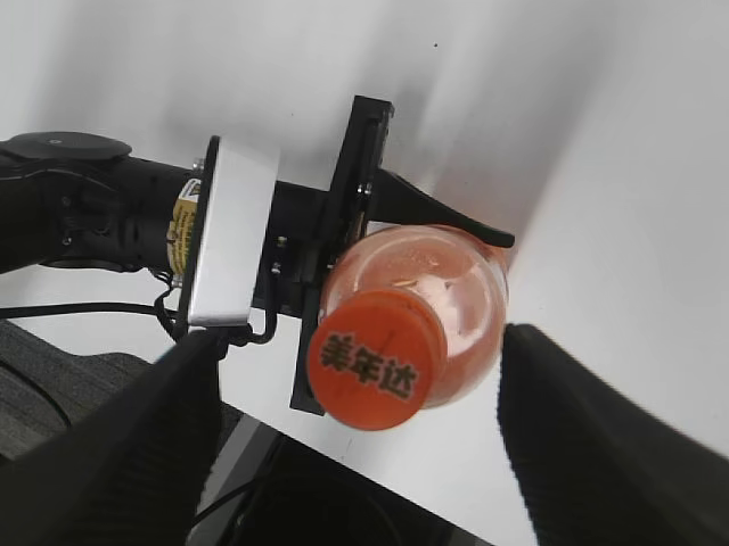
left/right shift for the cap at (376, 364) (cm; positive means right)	+0.3
